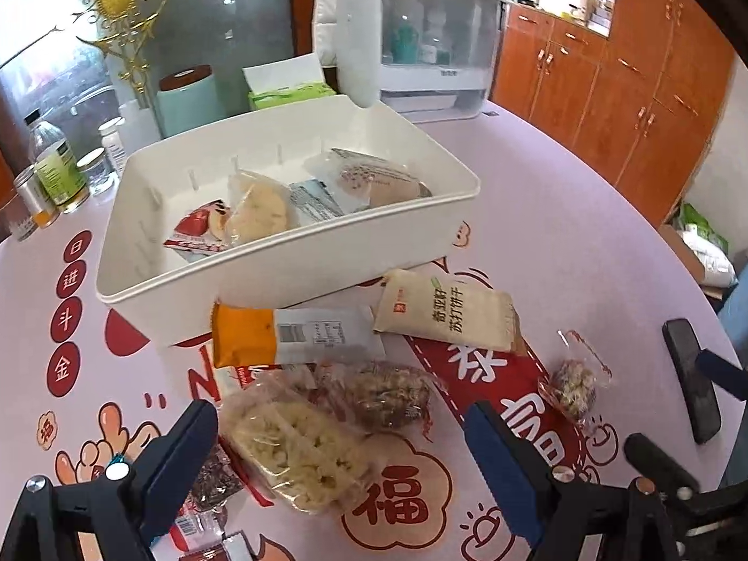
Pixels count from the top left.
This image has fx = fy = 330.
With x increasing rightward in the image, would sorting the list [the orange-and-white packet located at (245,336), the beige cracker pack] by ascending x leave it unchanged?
Yes

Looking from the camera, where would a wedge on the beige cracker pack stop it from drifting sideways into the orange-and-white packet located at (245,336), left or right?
Left

